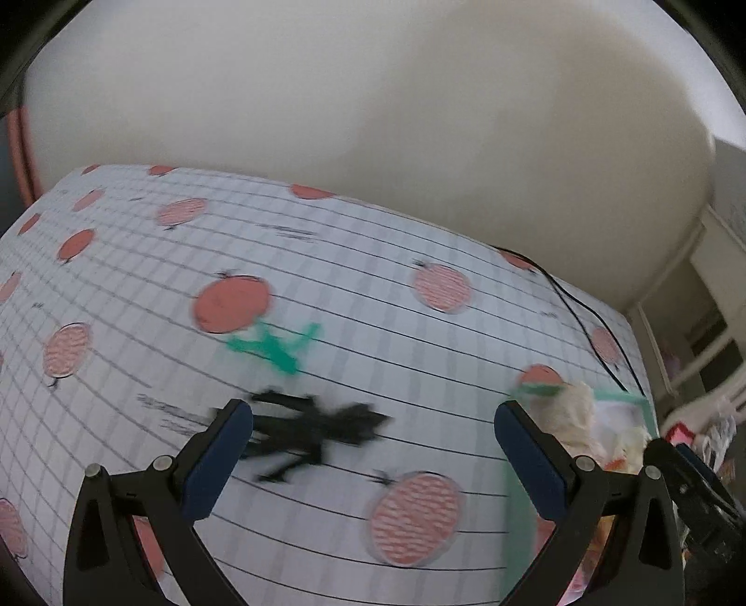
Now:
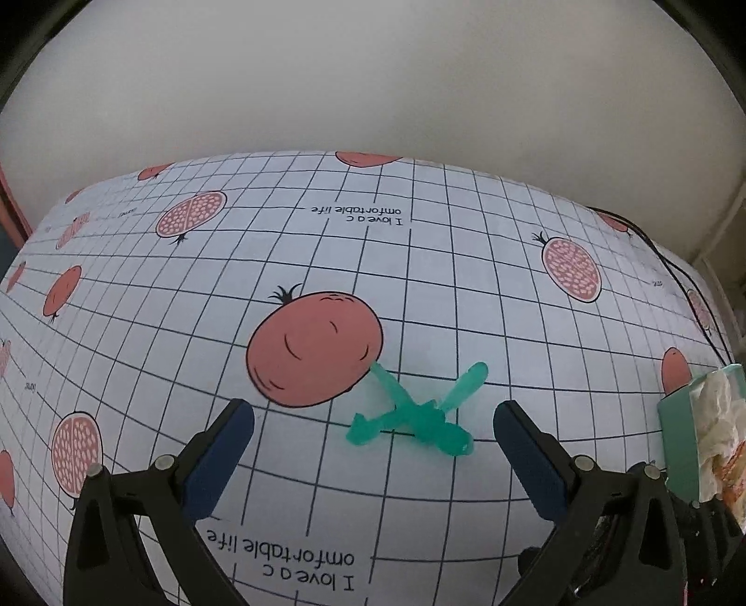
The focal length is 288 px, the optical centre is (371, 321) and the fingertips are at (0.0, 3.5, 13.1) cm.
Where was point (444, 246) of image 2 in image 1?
[332, 259]
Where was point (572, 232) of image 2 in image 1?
[459, 262]
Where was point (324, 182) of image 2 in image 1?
[274, 207]
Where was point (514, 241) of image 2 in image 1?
[391, 262]
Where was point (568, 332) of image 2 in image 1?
[409, 327]
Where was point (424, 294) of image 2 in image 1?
[305, 286]
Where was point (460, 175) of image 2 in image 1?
[374, 212]
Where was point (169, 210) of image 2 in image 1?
[168, 205]
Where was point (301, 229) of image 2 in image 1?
[248, 236]
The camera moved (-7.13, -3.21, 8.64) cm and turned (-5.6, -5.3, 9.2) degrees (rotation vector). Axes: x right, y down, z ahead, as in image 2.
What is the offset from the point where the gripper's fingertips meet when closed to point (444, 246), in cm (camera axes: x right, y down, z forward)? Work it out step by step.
Same point in image 1: (332, 259)
Lens distortion: small
Corrected for the turn = (332, 259) rotated by (5.6, 5.3, -9.2) degrees = (346, 235)
Parallax in x = 346 - 444 = -98 px
Pixels from centre = 346 - 371 = -25 px
Depth = (focal length * move right - pixels from centre * move ahead) / parallax = (288 * (-7.13) - (-25) * 8.64) / (-98) = (-2053.44 - (-216)) / (-98) = -1837.44 / (-98) = 18.7 cm
Right of the camera ≈ 5.0 cm
Down from the camera ≈ -5.1 cm
From the fingertips = (right, down, depth) - fingertips = (5.0, -5.1, 18.7) - (0.0, 3.5, 13.1) = (5.0, -8.6, 5.6) cm
Is that point where the fingertips would close? no
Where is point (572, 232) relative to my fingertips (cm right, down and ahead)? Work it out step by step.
Same point in image 1: (459, 262)
Lens distortion: too large to triangulate
Estimated depth ≈ 20.6 cm
Right of the camera ≈ 18.3 cm
Down from the camera ≈ -8.1 cm
From the fingertips = (right, down, depth) - fingertips = (18.3, -8.1, 20.6) - (0.0, 3.5, 13.1) = (18.3, -11.6, 7.5) cm
Is that point where the fingertips would close? no
